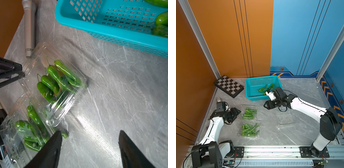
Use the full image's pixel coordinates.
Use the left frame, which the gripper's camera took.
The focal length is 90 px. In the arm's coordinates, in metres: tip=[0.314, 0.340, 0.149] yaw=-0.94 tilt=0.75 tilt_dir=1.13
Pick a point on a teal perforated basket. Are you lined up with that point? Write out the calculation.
Teal perforated basket: at (132, 39)
Going straight down, the gripper lands at: (113, 116)
Error right in the image ≈ 0.047 m
Error up in the image ≈ 0.105 m
Image right, in the arm's axes = (cos(yaw), sin(yaw)) = (cos(-0.94), sin(-0.94)) = (0.590, -0.808)
Image up, in the arm's axes = (-sin(yaw), cos(yaw)) = (0.808, 0.590)
Move = error right × image right + error up × image up = 0.047 × (0.590, -0.808) + 0.105 × (0.808, 0.590) = (0.113, 0.024) m
New position = tip + move = (0.314, 0.340) + (0.113, 0.024) = (0.427, 0.364) m
Distance to move = √(0.113² + 0.024²) = 0.116 m
Lined up (within 0.02 m)? 0.116 ≥ 0.02, so no
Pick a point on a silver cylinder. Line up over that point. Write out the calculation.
Silver cylinder: at (29, 29)
Going straight down, the gripper lands at: (113, 116)
Error right in the image ≈ -0.287 m
Error up in the image ≈ 0.272 m
Image right, in the arm's axes = (cos(yaw), sin(yaw)) = (cos(-0.94), sin(-0.94)) = (0.590, -0.808)
Image up, in the arm's axes = (-sin(yaw), cos(yaw)) = (0.808, 0.590)
Move = error right × image right + error up × image up = -0.287 × (0.590, -0.808) + 0.272 × (0.808, 0.590) = (0.050, 0.392) m
New position = tip + move = (0.314, 0.340) + (0.050, 0.392) = (0.364, 0.732) m
Distance to move = √(0.050² + 0.392²) = 0.395 m
Lined up already (within 0.02 m)? 0.395 ≥ 0.02, so no
